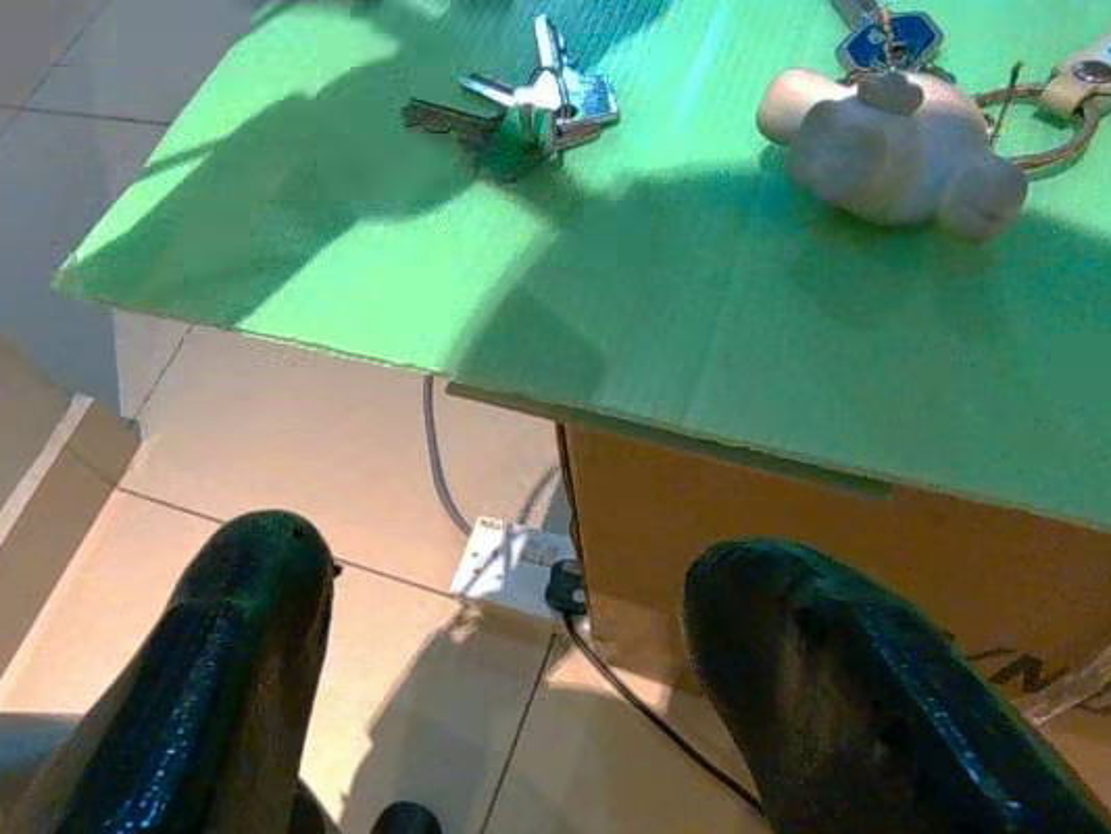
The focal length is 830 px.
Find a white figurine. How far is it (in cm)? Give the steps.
Location: (893, 146)
Edges: (760, 126), (1017, 167)
Size in pixels = sqrt((1017 - 760)^2 + (167 - 126)^2) = 260 px
True size ≈ 4.8 cm
Distance from the camera = focal length * true size / size in pixels = 830 * 4.8 / 260 = 15.3 cm
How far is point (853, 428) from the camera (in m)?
0.151
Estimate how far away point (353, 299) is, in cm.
19.0
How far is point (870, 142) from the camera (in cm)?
15.4
